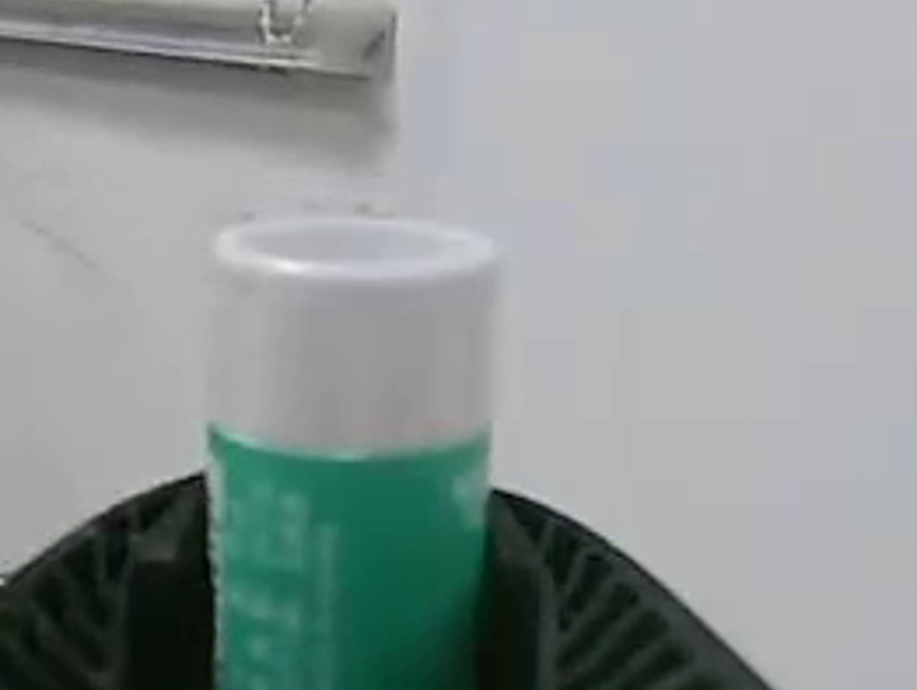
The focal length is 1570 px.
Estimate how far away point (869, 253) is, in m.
0.51
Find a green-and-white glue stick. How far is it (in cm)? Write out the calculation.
Position in the image: (351, 362)
Edge pixels: (219, 624), (474, 633)
Size in the image = sqrt((474 - 219)^2 + (633 - 624)^2) = 255 px
Physical size ≈ 1.9 cm
Distance from the camera = focal length * physical size / size in the image = 1570 * 1.9 / 255 = 11.7 cm
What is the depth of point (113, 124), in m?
0.83
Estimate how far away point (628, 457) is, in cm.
57.6
